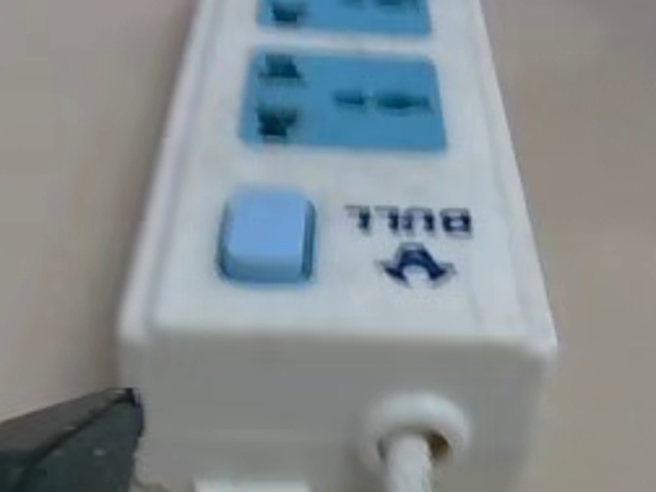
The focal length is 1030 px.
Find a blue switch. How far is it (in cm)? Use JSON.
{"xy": [266, 235], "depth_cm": 13.8}
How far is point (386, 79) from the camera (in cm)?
17.8
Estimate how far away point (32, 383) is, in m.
0.165
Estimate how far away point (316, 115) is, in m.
0.167
